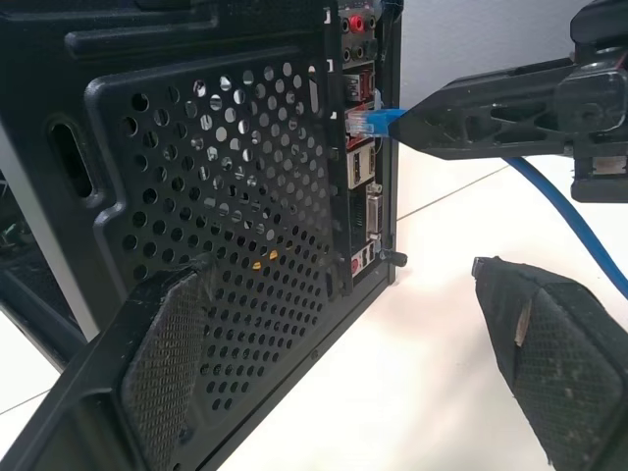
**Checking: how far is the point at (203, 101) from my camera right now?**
Approx. 12.6 cm

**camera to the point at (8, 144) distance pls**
Approx. 9.0 cm

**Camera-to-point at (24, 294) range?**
Approx. 27.5 cm

